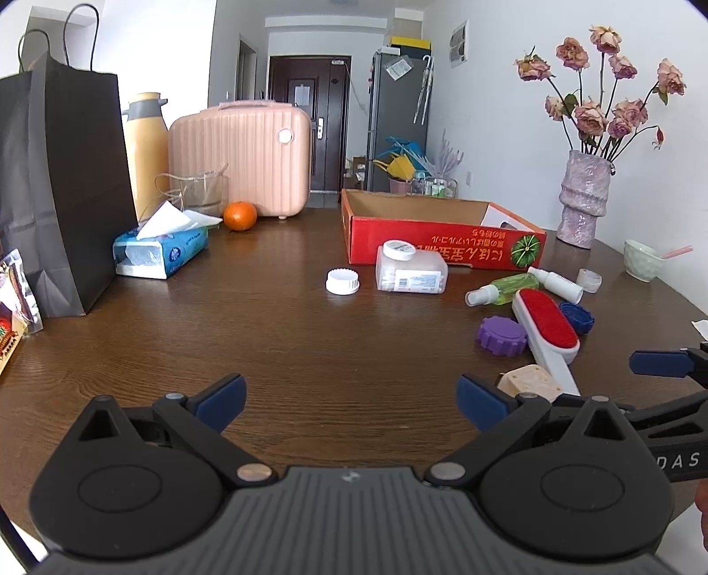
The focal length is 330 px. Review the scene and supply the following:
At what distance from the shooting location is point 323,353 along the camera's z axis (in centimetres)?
29.4

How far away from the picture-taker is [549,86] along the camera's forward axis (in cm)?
99.9

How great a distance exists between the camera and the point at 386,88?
270.5 cm

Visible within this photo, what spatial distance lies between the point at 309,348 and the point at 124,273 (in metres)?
0.33

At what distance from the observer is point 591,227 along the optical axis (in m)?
0.67

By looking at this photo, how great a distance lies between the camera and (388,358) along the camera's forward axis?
0.29 meters

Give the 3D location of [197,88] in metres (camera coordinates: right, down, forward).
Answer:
(-1.318, -1.755, 2.186)

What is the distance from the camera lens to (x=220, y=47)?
220.8 centimetres

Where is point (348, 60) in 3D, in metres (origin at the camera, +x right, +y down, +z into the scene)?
(-0.060, -3.362, 3.900)

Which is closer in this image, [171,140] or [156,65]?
[171,140]

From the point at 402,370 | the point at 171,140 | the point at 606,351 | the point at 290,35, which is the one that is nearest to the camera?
the point at 402,370

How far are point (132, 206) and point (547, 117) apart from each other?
146.4 centimetres

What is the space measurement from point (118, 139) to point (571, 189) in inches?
37.92

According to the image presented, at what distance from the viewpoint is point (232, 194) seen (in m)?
0.63

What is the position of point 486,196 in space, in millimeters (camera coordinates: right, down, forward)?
(762, -561, 1721)

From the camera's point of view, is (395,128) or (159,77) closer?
(159,77)

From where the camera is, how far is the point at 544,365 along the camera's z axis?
0.26 meters

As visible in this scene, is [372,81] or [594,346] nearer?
[594,346]

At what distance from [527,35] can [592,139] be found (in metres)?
1.03

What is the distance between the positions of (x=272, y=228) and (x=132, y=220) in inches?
10.57

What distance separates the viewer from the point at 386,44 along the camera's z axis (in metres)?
3.02

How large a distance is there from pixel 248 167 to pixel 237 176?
29 millimetres

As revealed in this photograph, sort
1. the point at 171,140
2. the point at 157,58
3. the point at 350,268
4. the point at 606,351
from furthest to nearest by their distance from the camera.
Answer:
the point at 157,58, the point at 171,140, the point at 350,268, the point at 606,351
